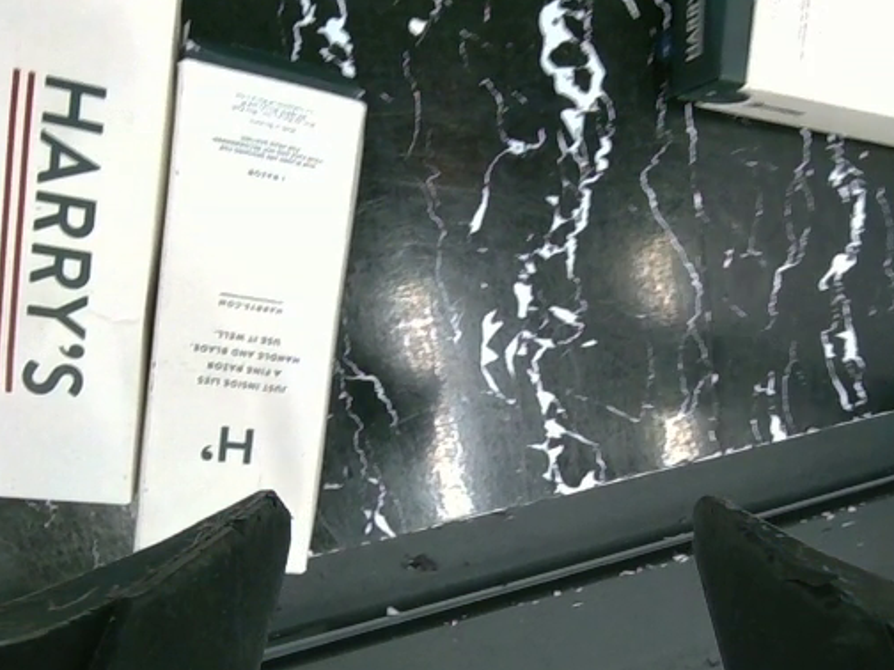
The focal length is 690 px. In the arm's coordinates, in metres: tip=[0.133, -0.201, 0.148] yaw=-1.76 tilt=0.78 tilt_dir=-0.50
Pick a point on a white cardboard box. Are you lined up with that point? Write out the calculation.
White cardboard box: pixel (62, 71)
Spot straight below the gripper: (399, 424)
Error right in the picture ≈ -0.104 m
Error up in the picture ≈ 0.113 m
Picture right, in the arm's axes = (cos(yaw), sin(yaw)) = (cos(-1.76), sin(-1.76)) = (-0.188, -0.982)
Picture up, in the arm's axes = (-sin(yaw), cos(yaw)) = (0.982, -0.188)
Move = error right · picture right + error up · picture up = -0.104 · (-0.188, -0.982) + 0.113 · (0.982, -0.188) = (0.131, 0.081) m
New position = tip + move = (0.133, -0.201) + (0.131, 0.081) = (0.264, -0.120) m
Distance to move = √(0.131² + 0.081²) = 0.154 m
Lined up (within 0.02 m)? 0.154 ≥ 0.02, so no
